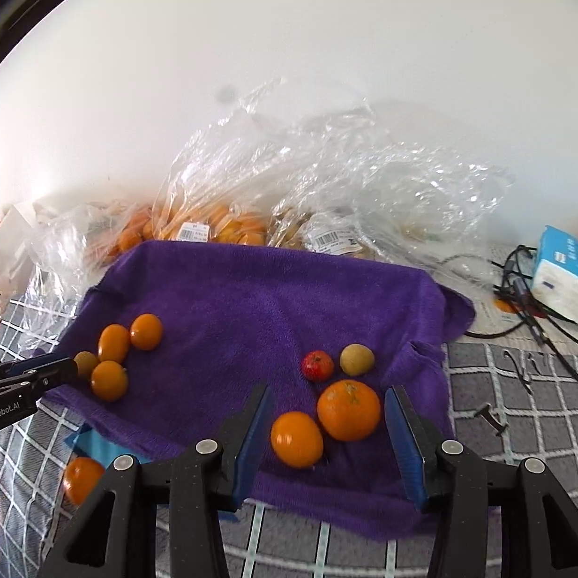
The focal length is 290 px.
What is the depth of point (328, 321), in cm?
25.5
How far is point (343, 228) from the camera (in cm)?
29.2
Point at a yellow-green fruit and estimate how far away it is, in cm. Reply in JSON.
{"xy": [86, 362], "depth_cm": 18.9}
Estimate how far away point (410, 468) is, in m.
0.076
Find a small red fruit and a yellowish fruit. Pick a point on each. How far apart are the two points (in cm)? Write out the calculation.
Small red fruit: at (317, 365), depth ≈ 20.4 cm
Yellowish fruit: at (356, 358), depth ≈ 20.7 cm
Gap in the image plane ≈ 2.9 cm
Depth gap = 20.7 − 20.4 = 0.3 cm
Straight-line distance = √(gap in the image plane² + depth gap²) = √(2.9² + 0.3²) = 2.9 cm
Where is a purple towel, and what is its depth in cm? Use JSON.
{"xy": [253, 299], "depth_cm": 27.2}
